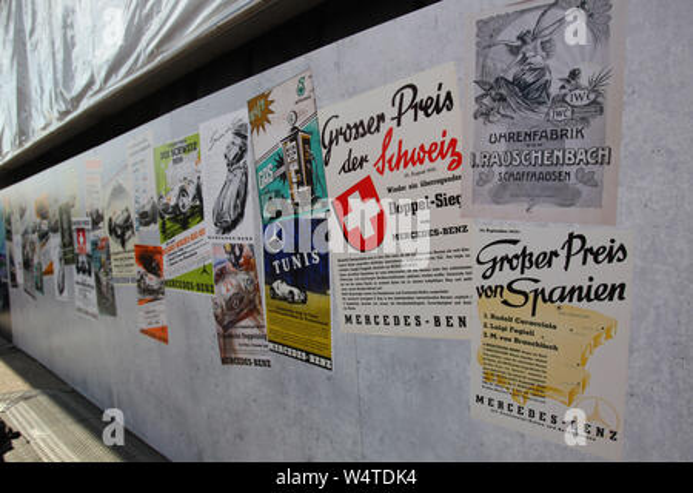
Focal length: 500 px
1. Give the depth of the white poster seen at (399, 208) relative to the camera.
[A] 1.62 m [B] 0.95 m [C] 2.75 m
A
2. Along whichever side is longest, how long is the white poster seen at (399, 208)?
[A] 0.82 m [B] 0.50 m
A
